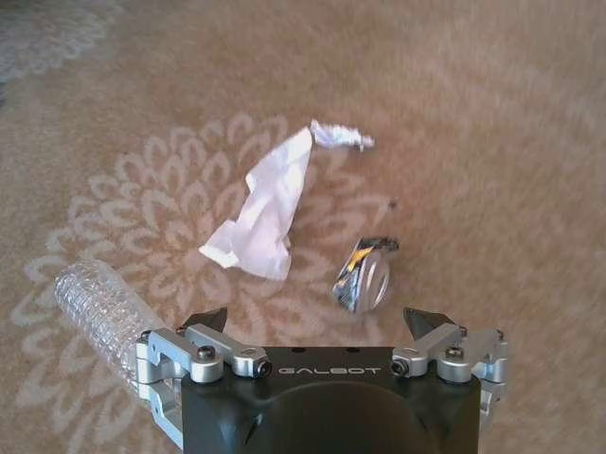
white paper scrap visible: yes
